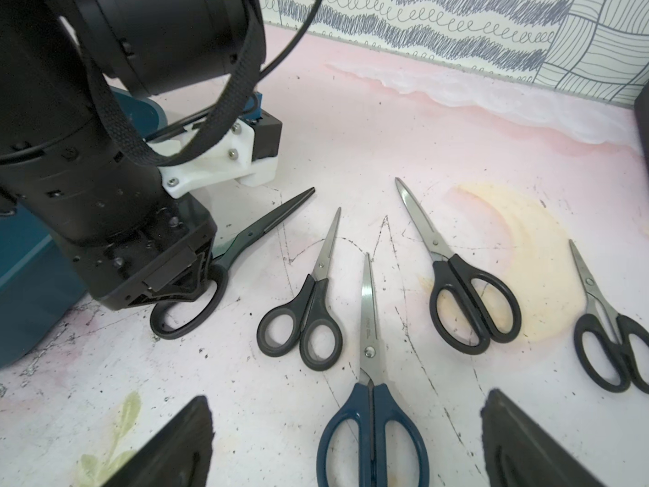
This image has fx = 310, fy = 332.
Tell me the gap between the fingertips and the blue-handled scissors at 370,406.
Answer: ~12.7 cm
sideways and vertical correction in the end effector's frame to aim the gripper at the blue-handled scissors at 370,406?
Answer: right by 1.7 cm; down by 10.1 cm
